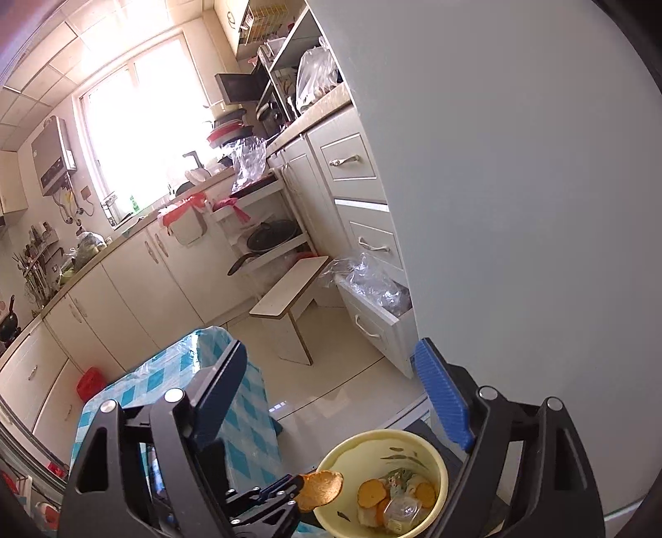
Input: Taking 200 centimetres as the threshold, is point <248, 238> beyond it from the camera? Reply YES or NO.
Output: NO.
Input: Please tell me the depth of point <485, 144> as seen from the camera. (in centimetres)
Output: 11.3 centimetres.
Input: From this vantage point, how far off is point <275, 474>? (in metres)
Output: 0.404 metres.
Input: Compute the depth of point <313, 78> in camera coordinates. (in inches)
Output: 20.0 inches.
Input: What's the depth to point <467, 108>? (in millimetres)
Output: 108 millimetres.
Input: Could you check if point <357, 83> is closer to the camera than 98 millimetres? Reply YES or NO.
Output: NO.
